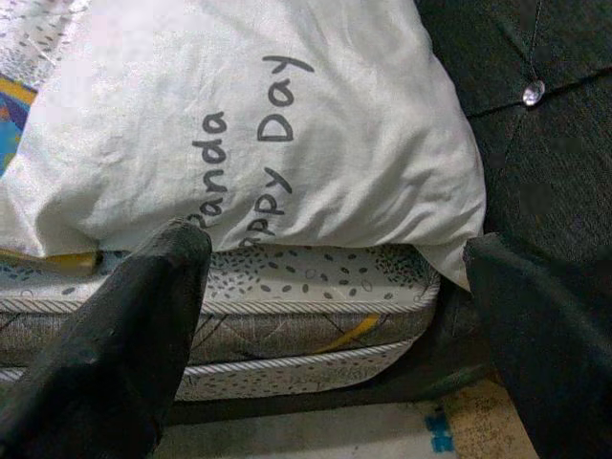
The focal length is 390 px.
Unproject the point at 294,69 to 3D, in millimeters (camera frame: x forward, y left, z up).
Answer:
(258, 9, 104)

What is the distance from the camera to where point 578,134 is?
26.9cm

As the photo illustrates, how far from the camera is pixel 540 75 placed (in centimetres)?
29.7

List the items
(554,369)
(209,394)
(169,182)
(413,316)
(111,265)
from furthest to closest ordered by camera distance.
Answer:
(209,394) > (413,316) > (111,265) > (169,182) > (554,369)

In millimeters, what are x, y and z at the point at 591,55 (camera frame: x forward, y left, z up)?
(259, -189, 113)

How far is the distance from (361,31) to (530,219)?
195 mm

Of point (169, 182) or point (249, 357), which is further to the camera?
point (249, 357)

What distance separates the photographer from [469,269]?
0.101 metres

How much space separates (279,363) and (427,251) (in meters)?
0.171

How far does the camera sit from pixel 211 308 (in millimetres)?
314

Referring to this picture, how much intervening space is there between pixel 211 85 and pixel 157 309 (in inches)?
8.71

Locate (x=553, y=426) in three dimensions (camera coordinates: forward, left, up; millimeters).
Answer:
(68, -43, -35)

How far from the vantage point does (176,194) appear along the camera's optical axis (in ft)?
0.853

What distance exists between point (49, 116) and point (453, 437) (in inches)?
29.84

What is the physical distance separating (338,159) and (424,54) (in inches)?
4.73

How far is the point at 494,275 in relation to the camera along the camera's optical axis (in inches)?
3.43

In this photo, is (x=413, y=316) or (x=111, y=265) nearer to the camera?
(x=111, y=265)

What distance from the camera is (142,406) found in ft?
0.207

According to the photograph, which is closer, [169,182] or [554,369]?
[554,369]

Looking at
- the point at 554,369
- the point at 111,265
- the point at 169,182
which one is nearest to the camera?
the point at 554,369

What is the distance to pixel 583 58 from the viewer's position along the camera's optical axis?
10.41 inches

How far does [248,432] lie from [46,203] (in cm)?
53.2

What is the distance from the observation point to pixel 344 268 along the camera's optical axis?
0.367 m
